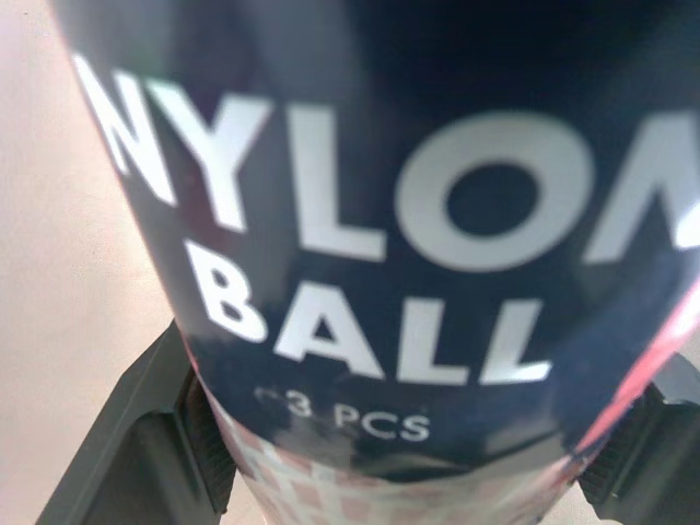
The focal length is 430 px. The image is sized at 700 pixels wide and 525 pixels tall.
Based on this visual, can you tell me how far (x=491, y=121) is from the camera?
0.034 m

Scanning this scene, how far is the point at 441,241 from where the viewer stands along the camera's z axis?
0.040 metres

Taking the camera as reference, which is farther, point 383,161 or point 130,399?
point 130,399

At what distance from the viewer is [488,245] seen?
1.56 inches

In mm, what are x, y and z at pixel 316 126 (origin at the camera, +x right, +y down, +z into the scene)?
(-3, -11, 36)

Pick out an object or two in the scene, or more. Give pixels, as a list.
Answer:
- tube [384,220]

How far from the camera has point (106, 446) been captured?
55 millimetres

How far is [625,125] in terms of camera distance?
0.113 feet

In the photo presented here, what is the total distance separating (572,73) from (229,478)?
72 mm

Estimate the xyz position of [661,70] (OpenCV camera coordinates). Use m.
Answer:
(0.024, -0.015, 0.032)

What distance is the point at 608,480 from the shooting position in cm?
6.3

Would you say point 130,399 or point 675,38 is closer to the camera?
point 675,38

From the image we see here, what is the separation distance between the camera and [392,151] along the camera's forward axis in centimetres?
3.6

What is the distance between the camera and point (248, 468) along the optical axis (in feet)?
0.202

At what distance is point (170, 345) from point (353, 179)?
4.4 centimetres

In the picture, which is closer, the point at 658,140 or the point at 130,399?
the point at 658,140

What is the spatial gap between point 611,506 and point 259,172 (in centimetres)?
7.1

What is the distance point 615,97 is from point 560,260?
0.015 meters
